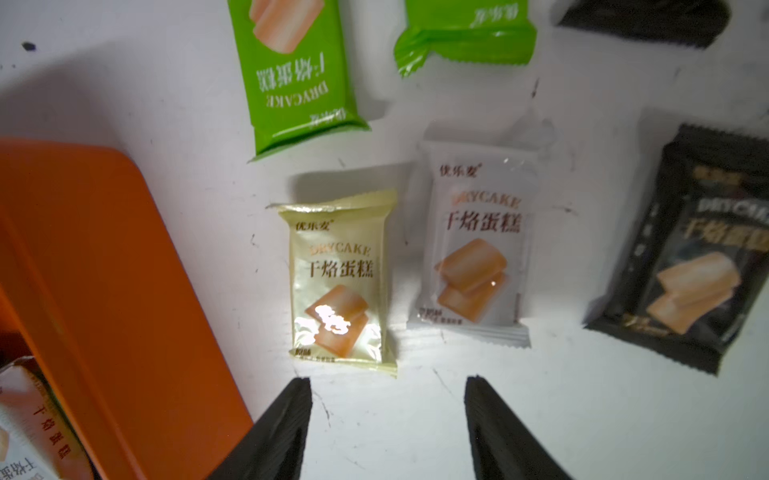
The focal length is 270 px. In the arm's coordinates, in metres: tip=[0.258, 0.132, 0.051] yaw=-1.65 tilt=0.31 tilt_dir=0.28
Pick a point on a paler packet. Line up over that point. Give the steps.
Paler packet: at (337, 265)
Spot straight below the gripper: (395, 328)
Error right in the picture ≈ -0.025 m
Error up in the picture ≈ 0.034 m
Picture right, in the arm's axes = (cos(yaw), sin(yaw)) = (cos(-1.65), sin(-1.65)) = (-0.079, -0.997)
Picture up, in the arm's axes = (-sin(yaw), cos(yaw)) = (0.997, -0.079)
Move = error right × picture right + error up × picture up = -0.025 × (-0.079, -0.997) + 0.034 × (0.997, -0.079) = (0.036, 0.022) m
New position = tip + move = (0.258, 0.132) + (0.036, 0.022) = (0.294, 0.154) m
Length of the move = √(0.036² + 0.022²) = 0.042 m
Lined up before moving (within 0.02 m)? 0.042 ≥ 0.02, so no
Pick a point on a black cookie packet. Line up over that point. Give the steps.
Black cookie packet: at (695, 271)
Spot straight below the gripper: (395, 328)
Error right in the picture ≈ 0.115 m
Error up in the picture ≈ 0.038 m
Picture right, in the arm's axes = (cos(yaw), sin(yaw)) = (cos(-1.65), sin(-1.65)) = (-0.079, -0.997)
Picture up, in the arm's axes = (-sin(yaw), cos(yaw)) = (0.997, -0.079)
Move = error right × picture right + error up × picture up = 0.115 × (-0.079, -0.997) + 0.038 × (0.997, -0.079) = (0.029, -0.118) m
New position = tip + move = (0.258, 0.132) + (0.029, -0.118) = (0.287, 0.014) m
Length of the move = √(0.029² + (-0.118)²) = 0.122 m
Lined up before moving (within 0.02 m)? 0.122 ≥ 0.02, so no
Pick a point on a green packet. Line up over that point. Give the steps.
Green packet: at (289, 41)
Spot straight below the gripper: (395, 328)
Error right in the picture ≈ -0.041 m
Error up in the picture ≈ 0.118 m
Picture right, in the arm's axes = (cos(yaw), sin(yaw)) = (cos(-1.65), sin(-1.65)) = (-0.079, -0.997)
Picture up, in the arm's axes = (-sin(yaw), cos(yaw)) = (0.997, -0.079)
Move = error right × picture right + error up × picture up = -0.041 × (-0.079, -0.997) + 0.118 × (0.997, -0.079) = (0.121, 0.032) m
New position = tip + move = (0.258, 0.132) + (0.121, 0.032) = (0.379, 0.164) m
Length of the move = √(0.121² + 0.032²) = 0.125 m
Lined up before moving (within 0.02 m)? 0.125 ≥ 0.02, so no
